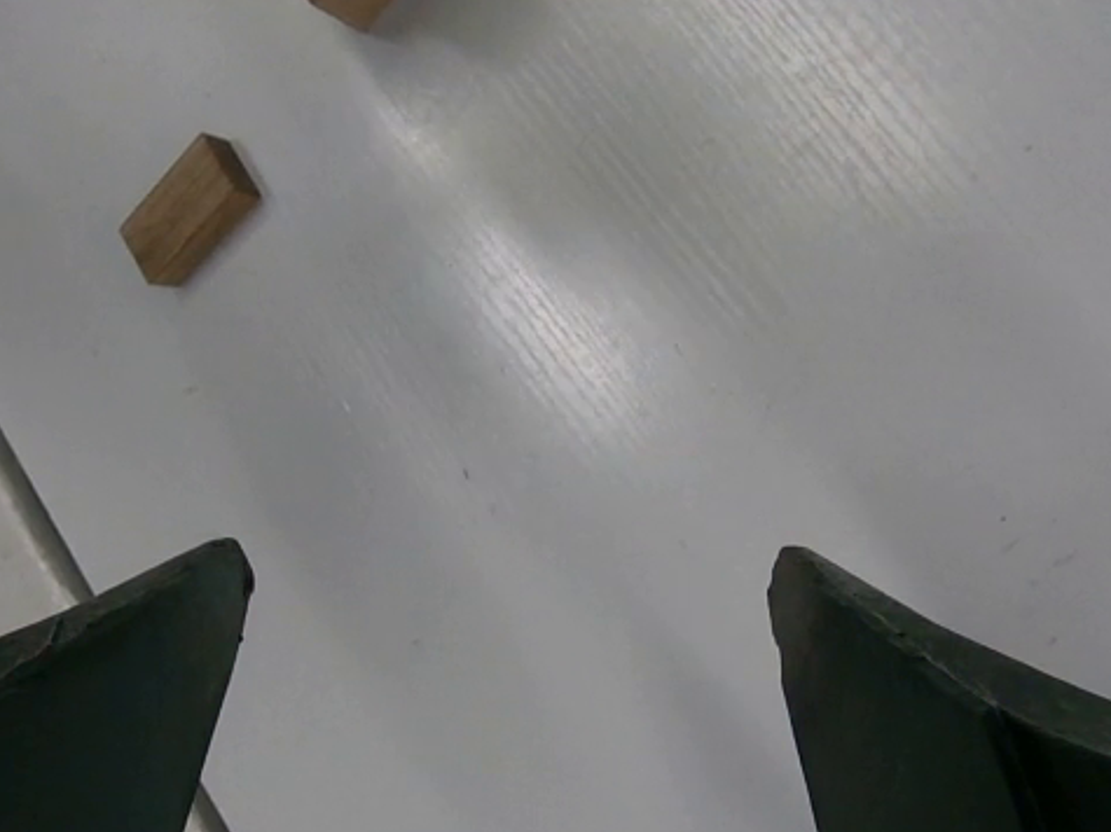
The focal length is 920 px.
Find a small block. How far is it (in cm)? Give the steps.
Position in the image: (204, 197)
Edge pixels: (140, 265), (239, 159)
Size in the image = sqrt((239 - 140)**2 + (265 - 159)**2) = 145 px
Actual size ~ 6.1 cm
Distance = focal length * actual size / size in the image = 920 * 6.1 / 145 = 38.7 cm
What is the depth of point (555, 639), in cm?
32.2
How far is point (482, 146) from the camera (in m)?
0.320
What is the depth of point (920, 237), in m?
0.263
